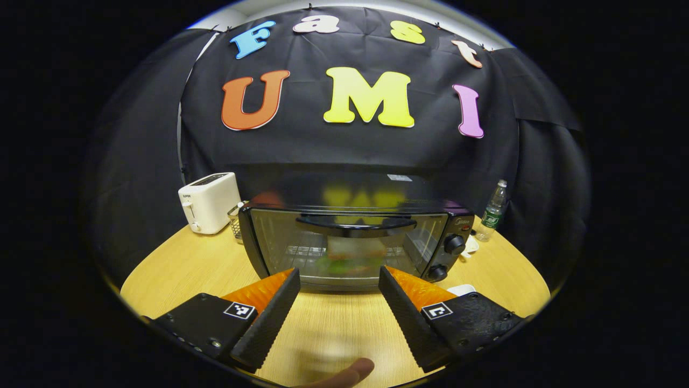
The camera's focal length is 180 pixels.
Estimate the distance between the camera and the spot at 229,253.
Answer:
About 33.7 centimeters.
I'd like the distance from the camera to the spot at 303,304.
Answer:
About 23.6 centimeters.
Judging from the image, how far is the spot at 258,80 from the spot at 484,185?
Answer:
About 115.8 centimeters.
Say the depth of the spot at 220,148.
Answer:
About 56.9 centimeters.
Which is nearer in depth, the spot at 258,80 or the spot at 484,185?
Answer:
The spot at 258,80.
